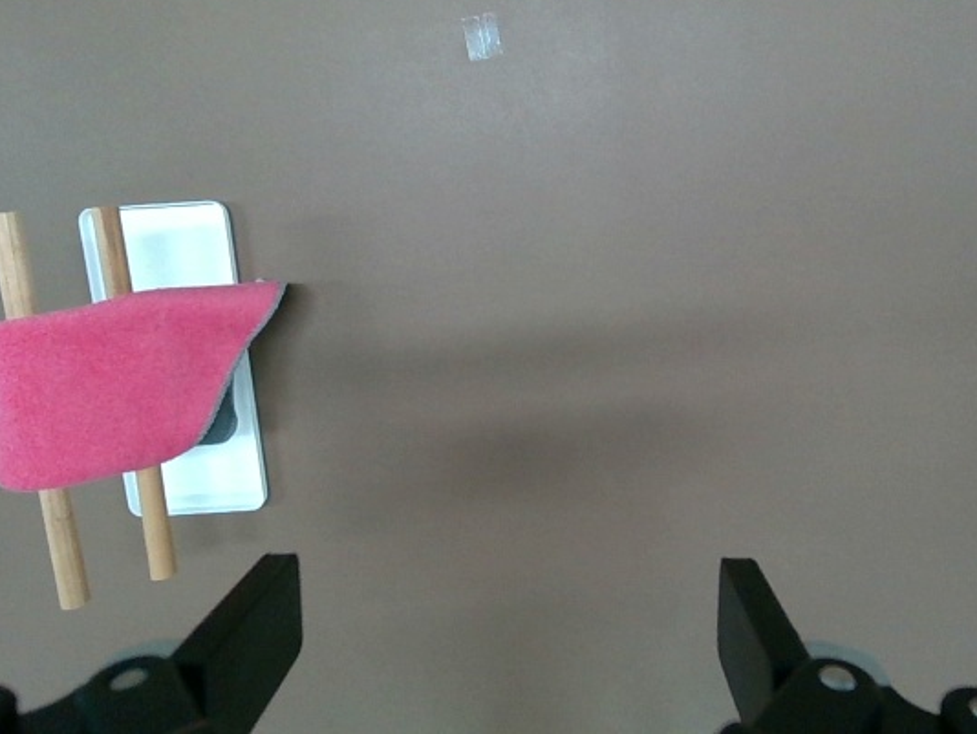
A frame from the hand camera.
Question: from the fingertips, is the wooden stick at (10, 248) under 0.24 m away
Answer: No.

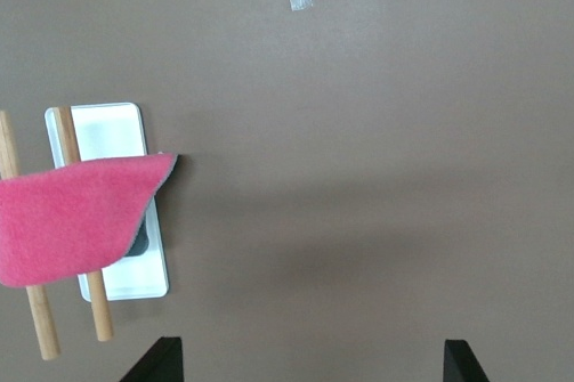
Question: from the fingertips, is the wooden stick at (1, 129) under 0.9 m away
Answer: Yes.

